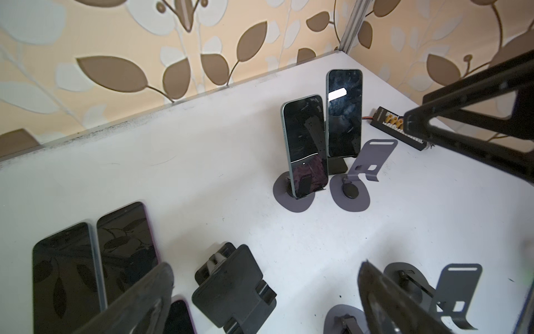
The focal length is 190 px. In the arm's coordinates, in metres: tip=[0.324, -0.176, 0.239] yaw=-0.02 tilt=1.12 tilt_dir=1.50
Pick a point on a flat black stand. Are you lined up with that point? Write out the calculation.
Flat black stand: pixel (234, 289)
Where the gripper would land if it went straight down: (252, 297)
Error right in the picture ≈ -0.021 m
Error up in the picture ≈ 0.006 m
Picture right, in the arm's axes = (cos(yaw), sin(yaw)) = (cos(-0.02), sin(-0.02)) = (1.000, -0.020)
Picture up, in the arm's axes = (-sin(yaw), cos(yaw)) = (0.020, 1.000)
Move = error right × picture right + error up × picture up = -0.021 × (1.000, -0.020) + 0.006 × (0.020, 1.000) = (-0.021, 0.006) m
New position = tip + move = (0.324, -0.176) + (-0.021, 0.006) = (0.303, -0.170) m
Distance to move = √((-0.021)² + 0.006²) = 0.022 m
Lined up (within 0.02 m)? 0.022 ≥ 0.02, so no
